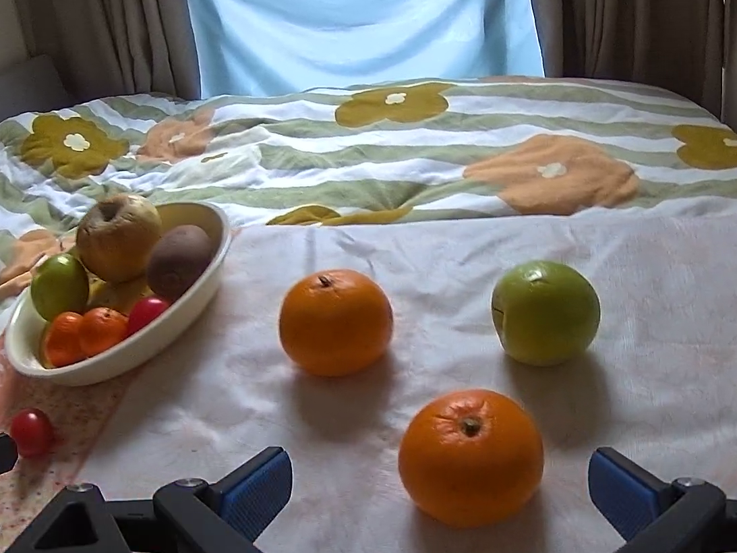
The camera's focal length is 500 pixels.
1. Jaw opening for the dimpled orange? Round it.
About 6 centimeters
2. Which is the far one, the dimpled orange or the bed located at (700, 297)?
The bed
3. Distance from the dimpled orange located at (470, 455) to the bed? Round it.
About 20 centimeters
